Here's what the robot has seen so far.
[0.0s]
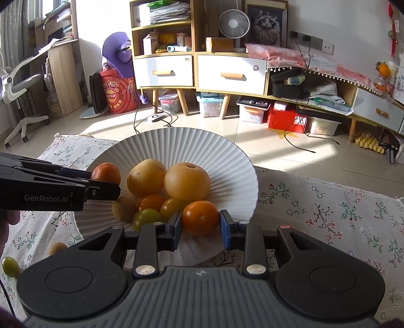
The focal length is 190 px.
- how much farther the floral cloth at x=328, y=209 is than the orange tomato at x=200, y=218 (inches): 2.7
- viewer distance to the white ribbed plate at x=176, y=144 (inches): 10.5
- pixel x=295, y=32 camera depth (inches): 31.0
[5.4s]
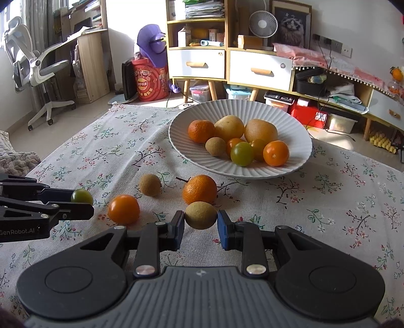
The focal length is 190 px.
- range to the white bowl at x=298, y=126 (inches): 10.5
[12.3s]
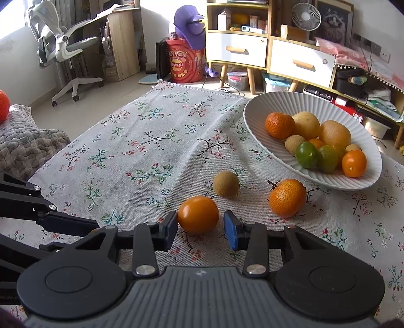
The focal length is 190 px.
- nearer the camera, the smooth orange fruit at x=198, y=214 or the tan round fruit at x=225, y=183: smooth orange fruit
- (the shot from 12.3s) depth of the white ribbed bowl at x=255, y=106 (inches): 9.7
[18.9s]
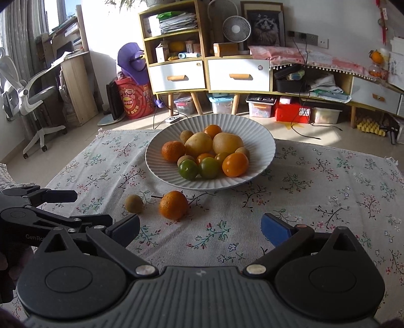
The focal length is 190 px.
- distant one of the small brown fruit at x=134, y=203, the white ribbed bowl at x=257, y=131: white ribbed bowl
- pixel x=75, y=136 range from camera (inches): 54.0
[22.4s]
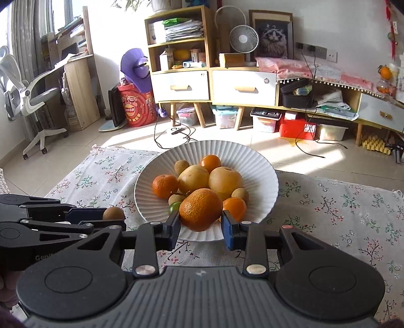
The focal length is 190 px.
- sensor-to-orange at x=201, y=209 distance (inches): 5.1
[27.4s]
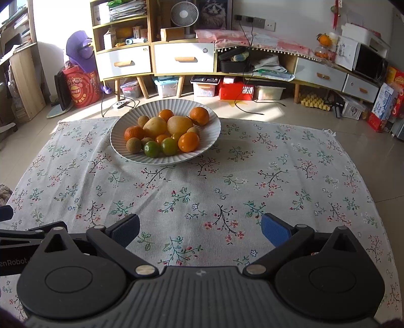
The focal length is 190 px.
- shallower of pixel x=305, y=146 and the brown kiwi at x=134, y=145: brown kiwi at x=134, y=145
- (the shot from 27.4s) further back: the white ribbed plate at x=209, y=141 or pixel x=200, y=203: white ribbed plate at x=209, y=141
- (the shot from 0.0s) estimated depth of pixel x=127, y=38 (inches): 37.9
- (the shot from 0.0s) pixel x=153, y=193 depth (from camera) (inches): 7.7
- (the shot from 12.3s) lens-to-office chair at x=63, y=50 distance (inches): 36.3
